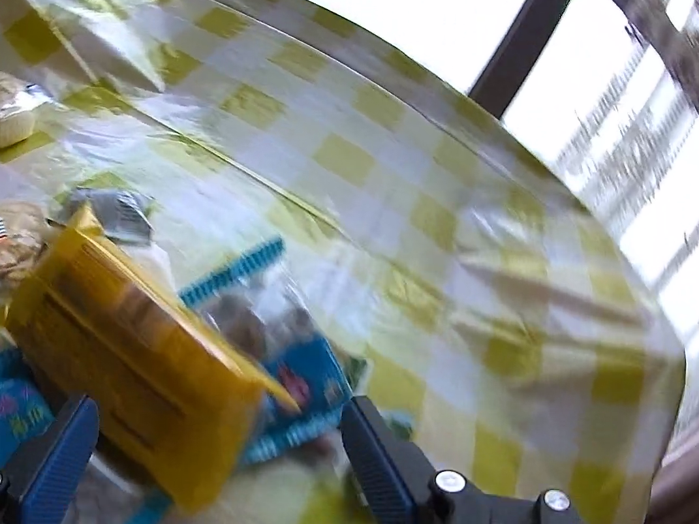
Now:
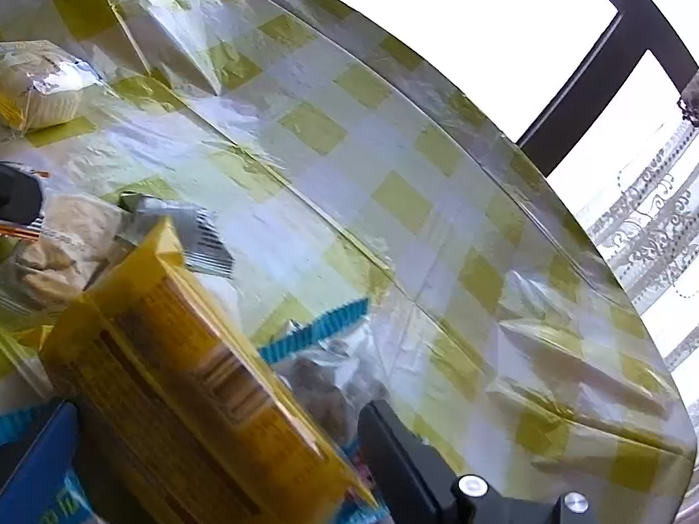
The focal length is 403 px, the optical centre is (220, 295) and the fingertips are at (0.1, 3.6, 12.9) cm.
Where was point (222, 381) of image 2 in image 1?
[135, 313]
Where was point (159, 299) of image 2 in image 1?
[82, 262]
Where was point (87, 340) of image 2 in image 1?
[35, 303]
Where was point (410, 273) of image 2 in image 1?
[357, 223]
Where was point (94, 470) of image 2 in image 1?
[58, 394]
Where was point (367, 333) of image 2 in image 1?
[283, 267]
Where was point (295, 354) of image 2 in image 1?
[218, 291]
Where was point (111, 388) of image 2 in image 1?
[56, 335]
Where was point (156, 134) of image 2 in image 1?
[106, 135]
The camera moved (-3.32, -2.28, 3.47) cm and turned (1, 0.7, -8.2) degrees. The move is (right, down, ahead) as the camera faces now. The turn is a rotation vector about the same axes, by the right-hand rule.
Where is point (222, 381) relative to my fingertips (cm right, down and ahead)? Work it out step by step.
Same point in image 1: (135, 313)
Lens distortion: small
Without the rotation = (135, 313) rotated by (-1, -0.7, 8.2) degrees = (128, 307)
Disparity in x = 128 - 222 = -94 px
Pixels from centre = 128 - 220 = -92 px
Depth = (focal length * move right - pixels from centre * move ahead) / disparity = (403 * (-3.32) - (-92) * 3.47) / (-94) = (-1337.96 - (-319.24)) / (-94) = -1018.72 / (-94) = 10.8 cm
Right of the camera = (x - centre x) * depth / focal length = (222 - 220) * 10.8 / 403 = 0.1 cm
Down from the camera = (y - centre y) * depth / focal length = (381 - 295) * 10.8 / 403 = 2.3 cm
Offset = (right, down, depth) - fingertips = (0.1, 2.3, 10.8) - (0.1, 3.6, 12.9) = (0.0, -1.3, -2.1) cm
Would closing now pinch that exact spot? maybe
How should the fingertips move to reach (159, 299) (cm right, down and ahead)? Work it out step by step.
Same point in image 1: (82, 262)
Lens distortion: too large to triangulate
Depth by eye ~ 11.2 cm
Right of the camera = (x - centre x) * depth / focal length = (159 - 220) * 11.2 / 403 = -1.7 cm
Down from the camera = (y - centre y) * depth / focal length = (299 - 295) * 11.2 / 403 = 0.1 cm
Offset = (right, down, depth) - fingertips = (-1.7, 0.1, 11.2) - (0.1, 3.6, 12.9) = (-1.8, -3.5, -1.7) cm
Would closing now pinch that exact spot? no
